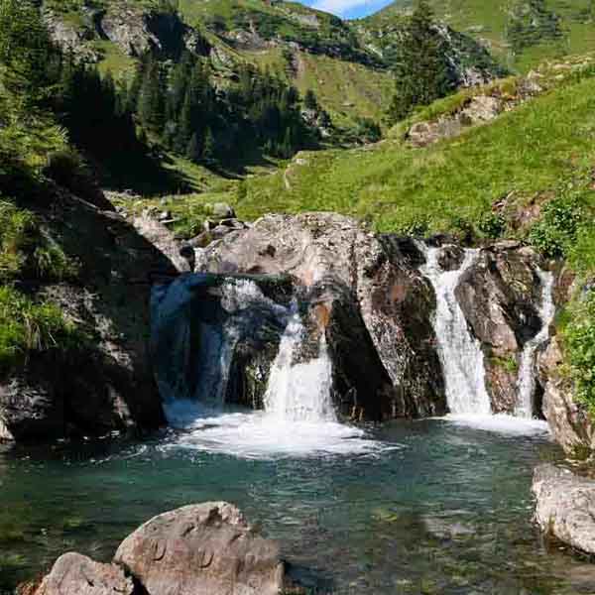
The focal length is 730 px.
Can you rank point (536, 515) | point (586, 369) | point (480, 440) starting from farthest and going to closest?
point (480, 440)
point (586, 369)
point (536, 515)

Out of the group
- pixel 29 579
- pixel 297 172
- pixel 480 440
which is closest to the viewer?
pixel 29 579

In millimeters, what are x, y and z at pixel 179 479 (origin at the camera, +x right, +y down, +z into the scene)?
(-2750, 4258, 17016)

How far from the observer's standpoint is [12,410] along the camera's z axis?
19.9 meters

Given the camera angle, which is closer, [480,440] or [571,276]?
[480,440]

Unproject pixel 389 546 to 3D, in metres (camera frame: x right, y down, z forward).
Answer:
(1.59, 4.33, 12.62)

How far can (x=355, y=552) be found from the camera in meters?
12.3

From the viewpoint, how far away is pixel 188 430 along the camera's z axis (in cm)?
2248

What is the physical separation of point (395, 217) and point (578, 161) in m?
11.3

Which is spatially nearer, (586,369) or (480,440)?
(586,369)

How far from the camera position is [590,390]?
639 inches

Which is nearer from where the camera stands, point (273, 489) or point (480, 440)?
point (273, 489)

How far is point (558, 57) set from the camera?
63.6 m

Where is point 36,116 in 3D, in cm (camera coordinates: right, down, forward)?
(-1516, -1050, 4219)

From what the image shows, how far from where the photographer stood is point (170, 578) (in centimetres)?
1013

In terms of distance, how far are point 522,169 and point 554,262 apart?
12.7 m

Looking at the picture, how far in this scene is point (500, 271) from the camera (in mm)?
30672

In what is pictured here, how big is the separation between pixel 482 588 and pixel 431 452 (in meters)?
9.31

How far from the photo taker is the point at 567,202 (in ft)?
114

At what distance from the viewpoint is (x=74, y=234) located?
77.0ft

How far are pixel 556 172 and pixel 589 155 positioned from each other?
2.54 metres

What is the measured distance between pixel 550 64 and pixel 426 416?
143 ft

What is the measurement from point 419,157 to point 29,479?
38350mm
